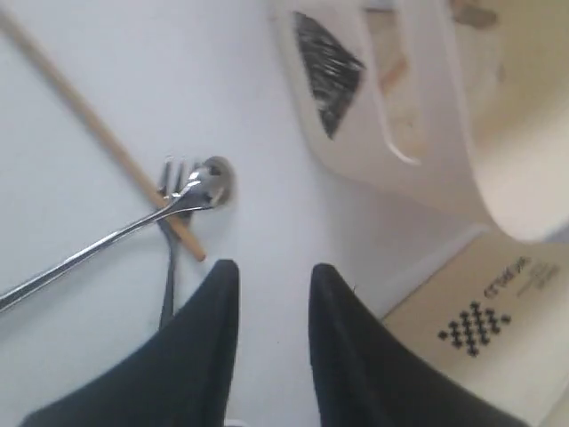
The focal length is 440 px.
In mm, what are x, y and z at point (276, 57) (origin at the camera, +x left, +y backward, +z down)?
(5, -307, -97)

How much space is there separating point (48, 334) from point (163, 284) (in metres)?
0.07

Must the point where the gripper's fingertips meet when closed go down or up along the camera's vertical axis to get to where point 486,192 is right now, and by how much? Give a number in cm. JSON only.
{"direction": "up", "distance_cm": 3.3}

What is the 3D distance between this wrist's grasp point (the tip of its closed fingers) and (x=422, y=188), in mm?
144

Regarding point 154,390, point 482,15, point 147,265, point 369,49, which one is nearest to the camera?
point 154,390

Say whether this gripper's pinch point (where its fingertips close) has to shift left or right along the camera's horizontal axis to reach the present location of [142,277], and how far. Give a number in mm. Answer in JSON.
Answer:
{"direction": "left", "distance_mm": 88}

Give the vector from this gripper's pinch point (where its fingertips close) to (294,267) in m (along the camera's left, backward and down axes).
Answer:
(-0.009, -0.218, 0.023)

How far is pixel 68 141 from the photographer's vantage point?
0.25 metres

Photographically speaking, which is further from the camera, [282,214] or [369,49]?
[282,214]

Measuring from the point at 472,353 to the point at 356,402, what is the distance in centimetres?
28.5

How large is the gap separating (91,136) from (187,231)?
0.08 meters

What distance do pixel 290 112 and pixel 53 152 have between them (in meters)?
0.16

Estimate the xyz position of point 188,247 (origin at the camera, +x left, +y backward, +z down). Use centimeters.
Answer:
(6.3, -29.0, 3.4)

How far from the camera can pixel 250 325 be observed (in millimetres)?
322

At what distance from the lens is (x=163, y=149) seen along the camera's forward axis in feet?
0.91

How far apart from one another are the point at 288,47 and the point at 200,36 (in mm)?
58

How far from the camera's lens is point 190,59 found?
0.928ft

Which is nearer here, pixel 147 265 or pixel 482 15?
pixel 147 265

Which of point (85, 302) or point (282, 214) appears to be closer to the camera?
point (85, 302)

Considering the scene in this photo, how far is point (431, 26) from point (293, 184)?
17.1 cm

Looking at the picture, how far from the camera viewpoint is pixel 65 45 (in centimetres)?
24.5

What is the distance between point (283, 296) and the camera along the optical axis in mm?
335

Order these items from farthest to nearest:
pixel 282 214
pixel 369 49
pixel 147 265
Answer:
pixel 282 214 > pixel 147 265 > pixel 369 49

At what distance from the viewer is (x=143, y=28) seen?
267 millimetres

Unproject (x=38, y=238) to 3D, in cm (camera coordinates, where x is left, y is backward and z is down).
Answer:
(13.6, -24.5, 2.4)

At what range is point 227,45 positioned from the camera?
0.30 meters

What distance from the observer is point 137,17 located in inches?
10.42
